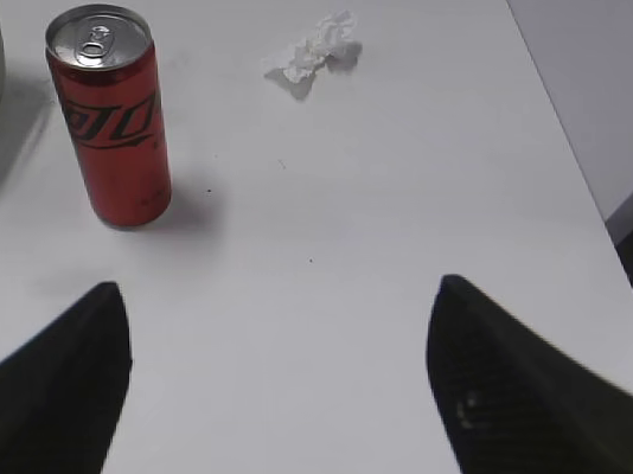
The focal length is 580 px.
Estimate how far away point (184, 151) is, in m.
0.435
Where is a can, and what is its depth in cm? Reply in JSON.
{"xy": [101, 46], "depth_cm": 29.6}
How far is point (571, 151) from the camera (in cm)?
45.3
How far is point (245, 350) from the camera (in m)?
0.340
